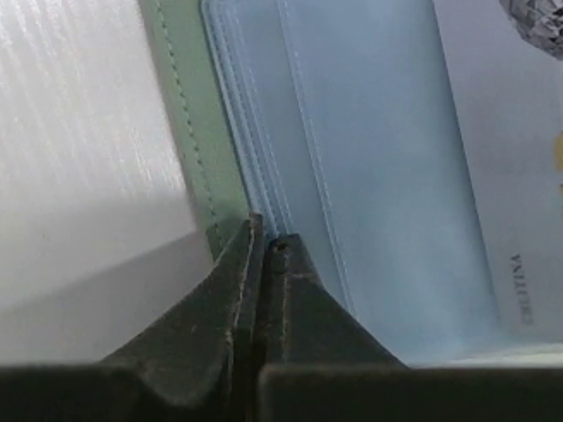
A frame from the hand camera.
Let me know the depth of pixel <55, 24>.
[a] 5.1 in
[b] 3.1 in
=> [a] 5.1 in
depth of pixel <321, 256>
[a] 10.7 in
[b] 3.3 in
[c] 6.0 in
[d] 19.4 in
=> [c] 6.0 in
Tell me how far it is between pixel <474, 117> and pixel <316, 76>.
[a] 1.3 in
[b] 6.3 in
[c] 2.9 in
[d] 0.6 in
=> [a] 1.3 in
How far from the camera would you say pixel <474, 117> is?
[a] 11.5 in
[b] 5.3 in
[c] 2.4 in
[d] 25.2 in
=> [b] 5.3 in
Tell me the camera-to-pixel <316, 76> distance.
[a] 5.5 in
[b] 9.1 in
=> [a] 5.5 in
